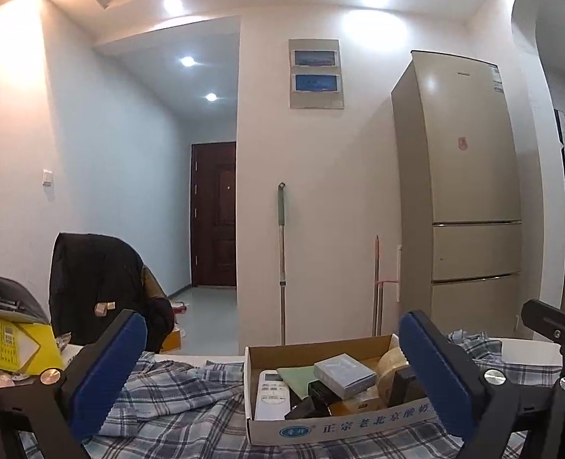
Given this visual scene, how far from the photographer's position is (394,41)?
64.89 inches

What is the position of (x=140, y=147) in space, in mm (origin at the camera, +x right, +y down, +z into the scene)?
(-1482, -848, 2844)

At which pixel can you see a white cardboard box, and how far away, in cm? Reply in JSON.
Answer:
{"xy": [338, 426], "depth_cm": 26.0}

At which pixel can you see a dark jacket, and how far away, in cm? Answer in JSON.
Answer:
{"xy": [101, 285], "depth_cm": 123.3}

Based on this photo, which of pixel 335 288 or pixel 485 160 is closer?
pixel 485 160

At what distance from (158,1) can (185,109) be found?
86.50 inches

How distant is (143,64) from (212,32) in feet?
3.09

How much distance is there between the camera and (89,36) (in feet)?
5.57

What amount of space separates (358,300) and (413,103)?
1.09 meters

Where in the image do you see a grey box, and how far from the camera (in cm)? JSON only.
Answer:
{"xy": [346, 377], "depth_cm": 30.5}

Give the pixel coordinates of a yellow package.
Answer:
[15,342]

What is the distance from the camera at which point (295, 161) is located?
169.5 cm

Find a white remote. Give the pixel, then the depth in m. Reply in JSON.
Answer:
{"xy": [272, 394], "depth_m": 0.337}

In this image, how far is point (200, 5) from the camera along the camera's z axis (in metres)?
1.64

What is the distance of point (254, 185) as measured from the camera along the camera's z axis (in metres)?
1.71

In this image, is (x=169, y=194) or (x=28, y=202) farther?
(x=169, y=194)

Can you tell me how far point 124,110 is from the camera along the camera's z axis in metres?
2.48

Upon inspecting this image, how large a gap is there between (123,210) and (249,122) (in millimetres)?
1630

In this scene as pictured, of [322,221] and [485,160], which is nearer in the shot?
[485,160]

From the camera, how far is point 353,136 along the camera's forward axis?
5.487 ft

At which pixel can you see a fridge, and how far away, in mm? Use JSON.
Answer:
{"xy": [457, 196], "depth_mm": 1159}

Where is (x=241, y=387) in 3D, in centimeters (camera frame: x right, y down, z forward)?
(-5.5, 22.0, 38.0)

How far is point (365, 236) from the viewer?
1666 millimetres
